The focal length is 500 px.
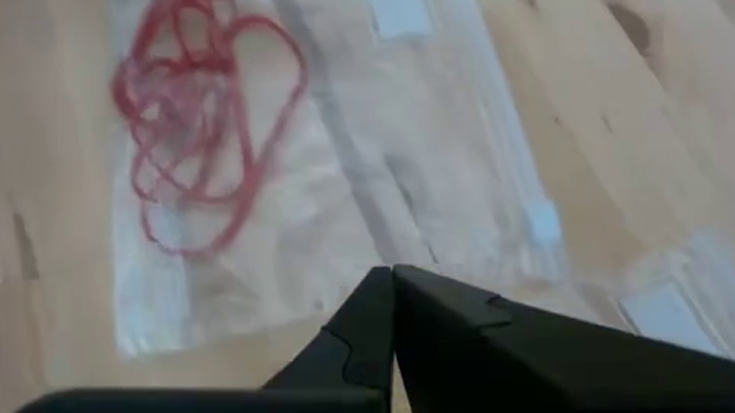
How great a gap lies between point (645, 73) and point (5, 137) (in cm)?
25.6

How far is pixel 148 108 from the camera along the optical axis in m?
0.191

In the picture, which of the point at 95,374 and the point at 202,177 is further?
the point at 202,177

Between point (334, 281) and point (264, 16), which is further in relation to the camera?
point (264, 16)

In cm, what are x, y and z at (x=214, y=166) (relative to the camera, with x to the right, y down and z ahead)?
(-5.8, -1.5, 18.4)

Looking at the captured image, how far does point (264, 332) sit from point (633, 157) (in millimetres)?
151

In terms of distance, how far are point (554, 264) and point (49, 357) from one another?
0.580 ft

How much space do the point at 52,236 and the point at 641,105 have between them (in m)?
0.229

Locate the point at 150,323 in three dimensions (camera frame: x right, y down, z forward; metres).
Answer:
(-0.075, 0.040, 0.166)

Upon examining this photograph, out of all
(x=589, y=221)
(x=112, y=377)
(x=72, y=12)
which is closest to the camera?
(x=112, y=377)

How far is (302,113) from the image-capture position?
19.2 centimetres

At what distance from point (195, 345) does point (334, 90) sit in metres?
0.108

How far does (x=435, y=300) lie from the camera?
8.0 centimetres

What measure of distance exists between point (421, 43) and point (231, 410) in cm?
19.0

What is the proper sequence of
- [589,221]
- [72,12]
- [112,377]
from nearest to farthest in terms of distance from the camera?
1. [112,377]
2. [589,221]
3. [72,12]

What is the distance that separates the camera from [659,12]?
0.212 m

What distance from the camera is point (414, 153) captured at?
189mm

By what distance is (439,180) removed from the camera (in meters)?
0.186

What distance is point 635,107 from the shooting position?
7.78 inches

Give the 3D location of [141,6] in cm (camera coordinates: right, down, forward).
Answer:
(-9.7, -8.6, 20.5)

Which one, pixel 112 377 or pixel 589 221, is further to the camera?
pixel 589 221

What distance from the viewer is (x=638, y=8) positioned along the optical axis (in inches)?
8.36

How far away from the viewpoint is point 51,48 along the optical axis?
0.649ft
